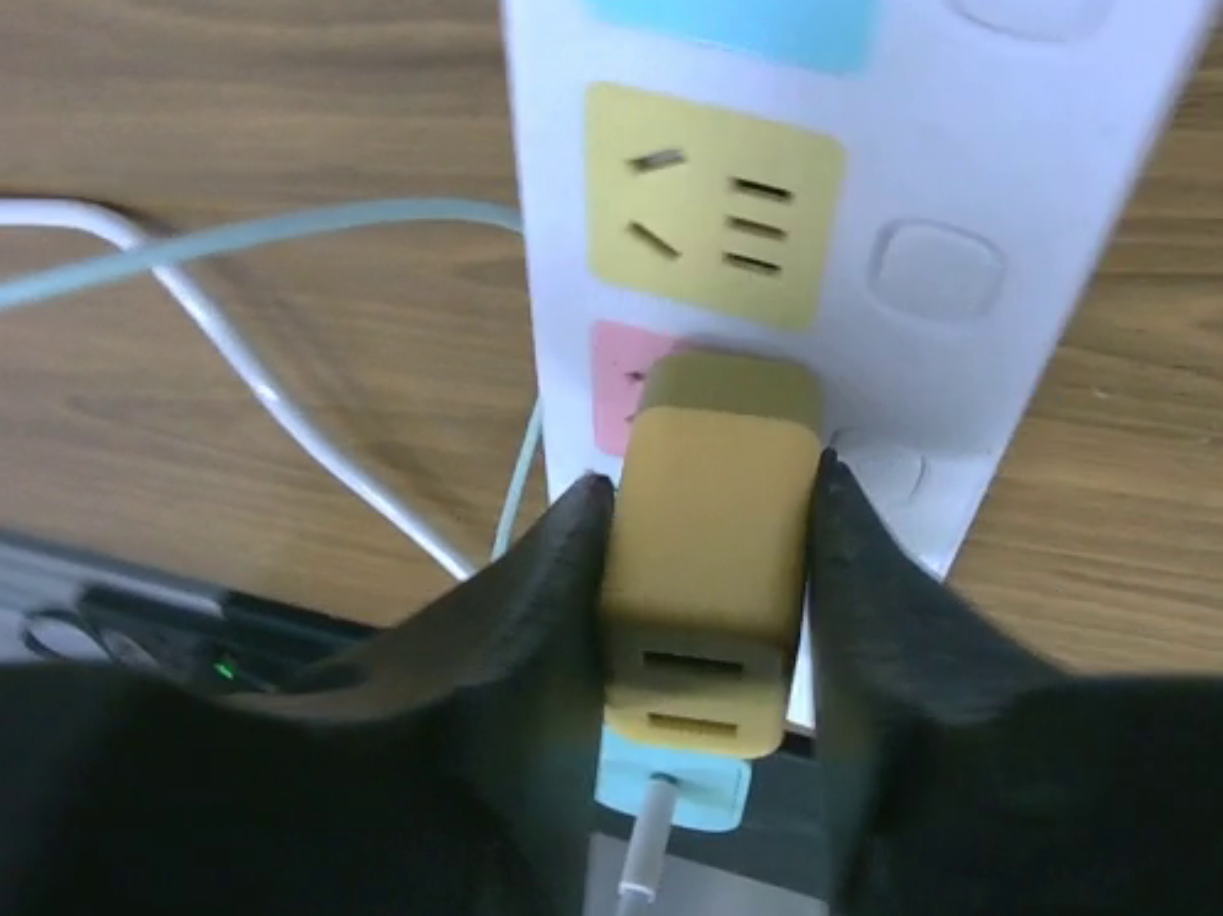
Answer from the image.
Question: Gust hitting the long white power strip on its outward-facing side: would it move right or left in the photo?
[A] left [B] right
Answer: [A] left

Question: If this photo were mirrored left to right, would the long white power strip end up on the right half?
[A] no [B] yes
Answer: [A] no

